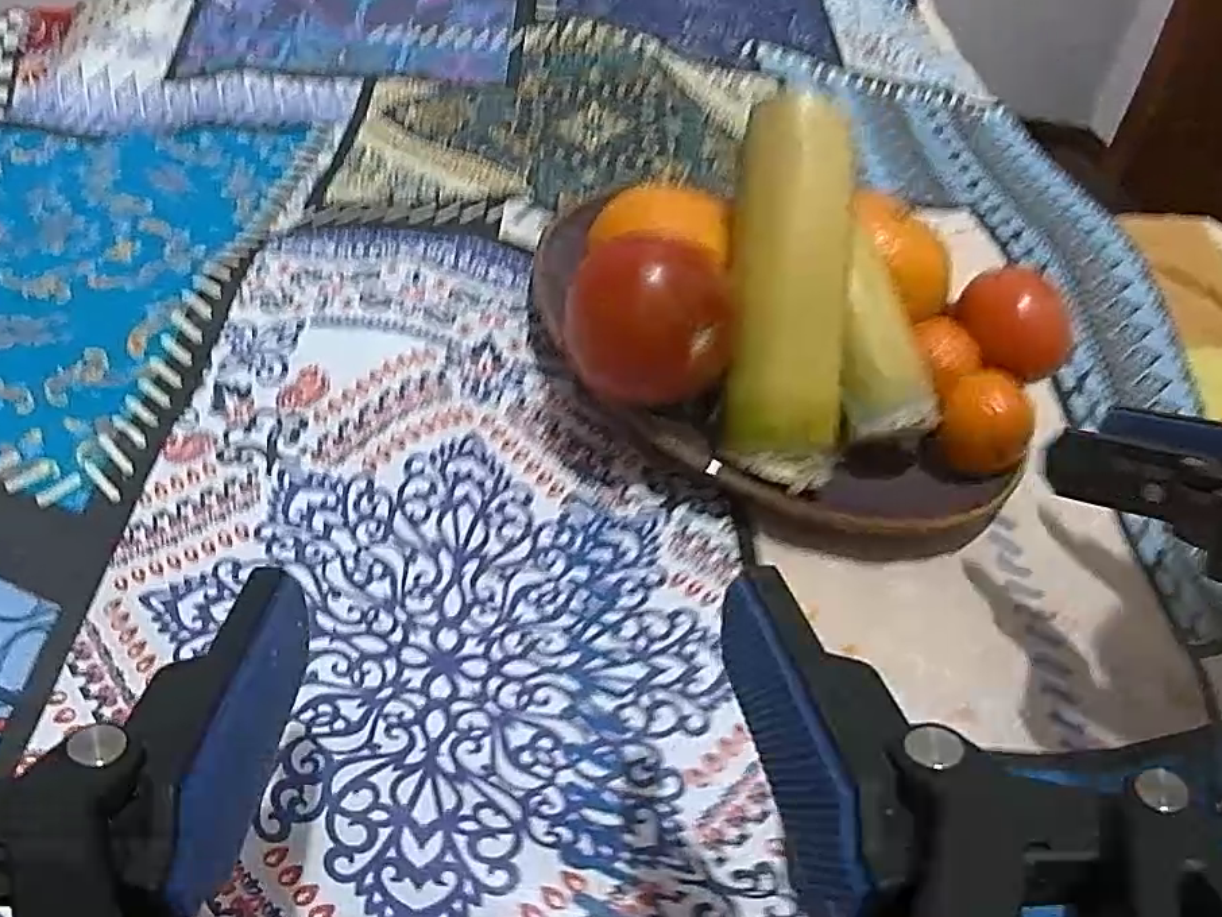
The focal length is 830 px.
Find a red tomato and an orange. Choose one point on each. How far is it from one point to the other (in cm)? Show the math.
Red tomato: at (648, 320), depth ≈ 20.6 cm
Orange: at (985, 429), depth ≈ 24.3 cm
Offset in the image plane ≈ 12.5 cm
Depth offset = 24.3 - 20.6 = 3.7 cm
Straight-line distance = √(offset in the image plane² + depth offset²) = √(12.5² + 3.7²) = 13.0 cm
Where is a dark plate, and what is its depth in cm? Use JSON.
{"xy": [903, 496], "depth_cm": 24.3}
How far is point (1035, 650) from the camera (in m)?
0.21
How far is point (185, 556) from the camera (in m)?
0.20
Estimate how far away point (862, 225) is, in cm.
26.3
